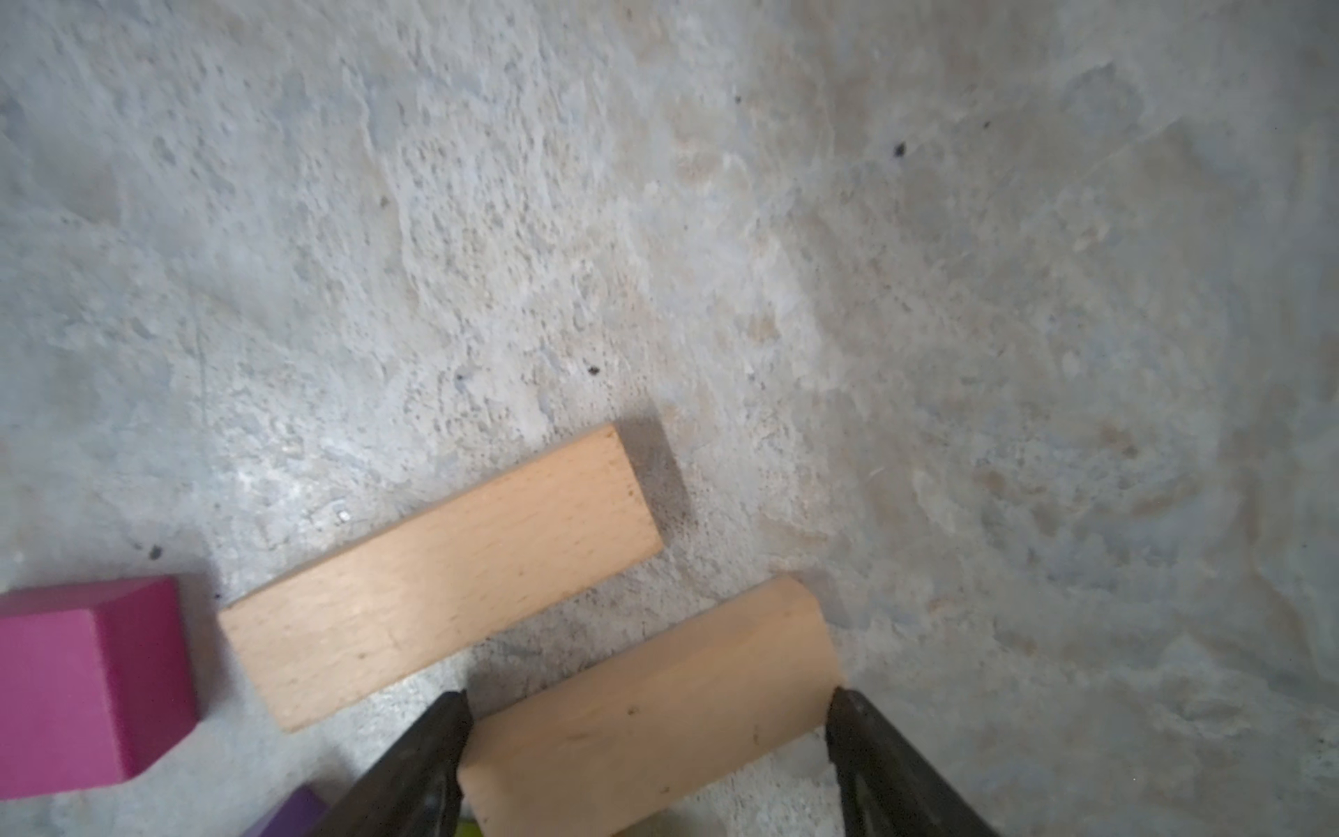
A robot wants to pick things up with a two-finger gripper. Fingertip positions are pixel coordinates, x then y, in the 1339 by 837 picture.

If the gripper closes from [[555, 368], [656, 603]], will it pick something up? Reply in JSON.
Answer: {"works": true}

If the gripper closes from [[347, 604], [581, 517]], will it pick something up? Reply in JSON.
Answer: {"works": false, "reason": "too_narrow"}

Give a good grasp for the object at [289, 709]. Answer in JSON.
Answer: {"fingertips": [[410, 444], [519, 669]]}

